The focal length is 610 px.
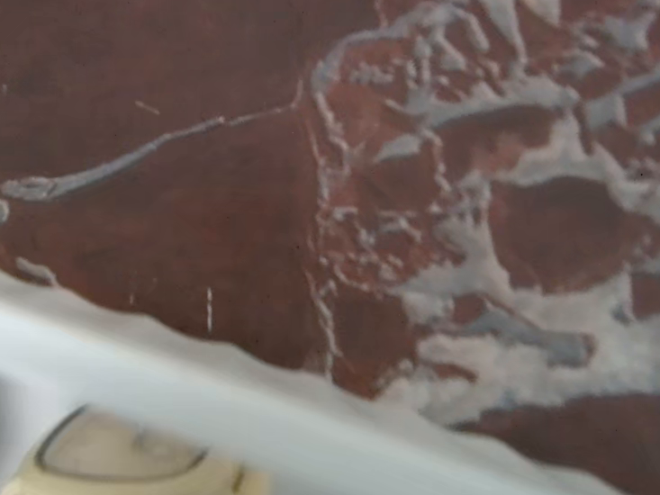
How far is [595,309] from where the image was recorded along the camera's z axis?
12.5 centimetres

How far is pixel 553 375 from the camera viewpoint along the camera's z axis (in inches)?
4.91

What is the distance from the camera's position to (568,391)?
0.411 feet

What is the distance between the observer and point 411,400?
12.1 centimetres

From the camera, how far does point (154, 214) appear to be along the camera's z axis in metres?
0.113

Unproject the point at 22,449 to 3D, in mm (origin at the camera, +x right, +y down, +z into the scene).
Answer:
(-59, 37, 108)

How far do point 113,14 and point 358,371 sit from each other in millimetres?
79

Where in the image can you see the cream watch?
[131,480]

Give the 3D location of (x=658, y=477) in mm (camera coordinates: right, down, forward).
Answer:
(56, 38, 128)

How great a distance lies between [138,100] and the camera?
0.367 ft

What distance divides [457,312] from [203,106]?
0.195 feet

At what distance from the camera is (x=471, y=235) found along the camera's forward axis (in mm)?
122

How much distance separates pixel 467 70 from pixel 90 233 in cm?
7.6

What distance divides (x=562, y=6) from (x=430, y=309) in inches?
2.22

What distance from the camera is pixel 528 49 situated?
12.2cm
